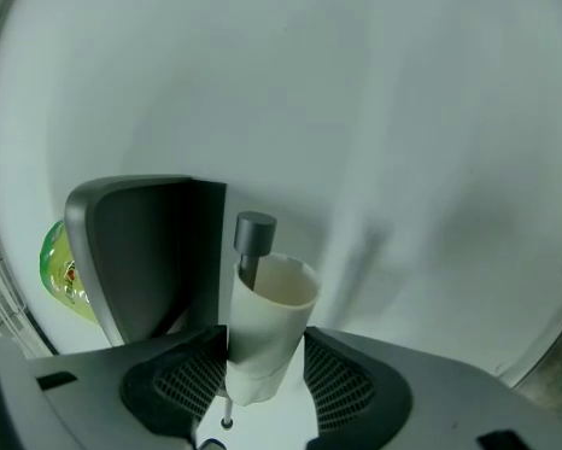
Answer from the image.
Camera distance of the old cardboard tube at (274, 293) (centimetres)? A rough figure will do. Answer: 10 centimetres
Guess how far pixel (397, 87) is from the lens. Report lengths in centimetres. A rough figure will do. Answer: 10 centimetres
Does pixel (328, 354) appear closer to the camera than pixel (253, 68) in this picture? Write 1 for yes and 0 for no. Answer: 1
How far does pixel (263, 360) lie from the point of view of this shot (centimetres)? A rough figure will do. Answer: 8 centimetres
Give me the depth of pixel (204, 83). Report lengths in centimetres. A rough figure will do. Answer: 11 centimetres
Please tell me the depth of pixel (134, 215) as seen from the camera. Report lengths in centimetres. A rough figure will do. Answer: 9 centimetres
